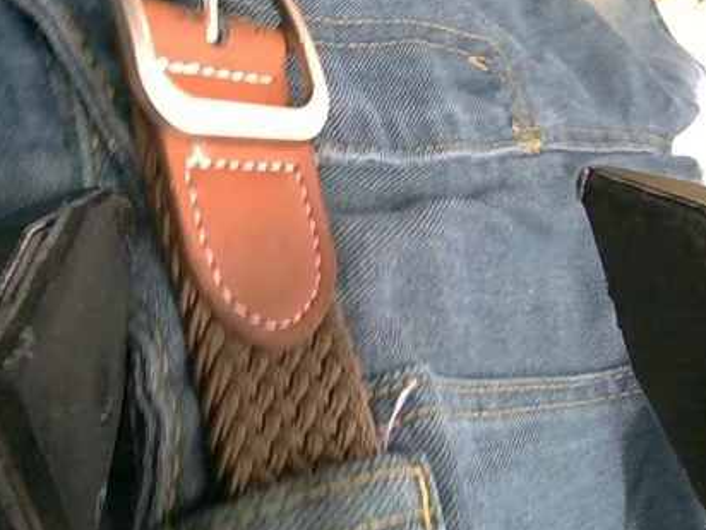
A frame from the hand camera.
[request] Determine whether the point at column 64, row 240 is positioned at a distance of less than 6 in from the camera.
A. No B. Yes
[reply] B
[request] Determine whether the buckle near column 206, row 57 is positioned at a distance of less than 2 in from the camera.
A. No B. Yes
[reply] A
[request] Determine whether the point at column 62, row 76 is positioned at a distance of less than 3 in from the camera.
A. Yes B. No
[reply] B
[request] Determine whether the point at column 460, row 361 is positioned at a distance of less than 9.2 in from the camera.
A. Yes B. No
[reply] A
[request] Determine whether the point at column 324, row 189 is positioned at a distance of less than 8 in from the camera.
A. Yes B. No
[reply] A
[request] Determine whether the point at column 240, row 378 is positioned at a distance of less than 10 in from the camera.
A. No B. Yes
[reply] B
